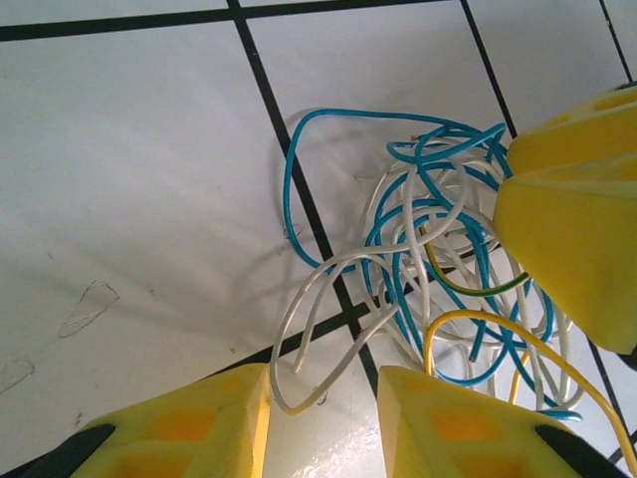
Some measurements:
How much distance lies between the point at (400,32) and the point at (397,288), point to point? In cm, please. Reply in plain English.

The actual distance between the point at (400,32) and the point at (397,288) is close to 9.7 centimetres.

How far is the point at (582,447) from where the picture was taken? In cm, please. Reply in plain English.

In this image, the depth of the point at (582,447) is roughly 5.8 centimetres.

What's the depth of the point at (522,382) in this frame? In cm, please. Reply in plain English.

Measured from the camera, the point at (522,382) is 14.5 centimetres away.

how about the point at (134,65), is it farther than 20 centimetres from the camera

No

